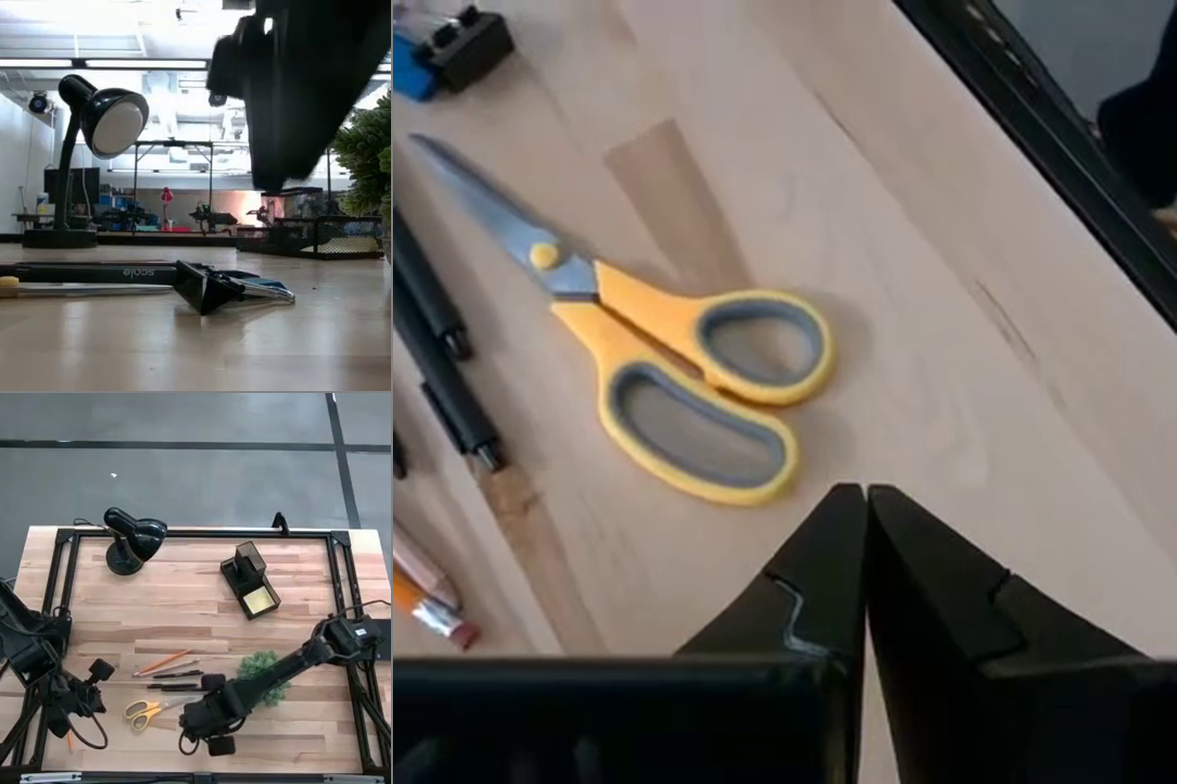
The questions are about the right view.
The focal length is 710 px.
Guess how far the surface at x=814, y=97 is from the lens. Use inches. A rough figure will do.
11 in.
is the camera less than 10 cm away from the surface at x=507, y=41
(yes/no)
No.
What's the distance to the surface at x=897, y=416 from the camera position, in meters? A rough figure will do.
0.24 m.
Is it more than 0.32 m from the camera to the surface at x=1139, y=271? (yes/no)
No.
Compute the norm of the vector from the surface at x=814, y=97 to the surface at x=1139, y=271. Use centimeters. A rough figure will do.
14 cm.
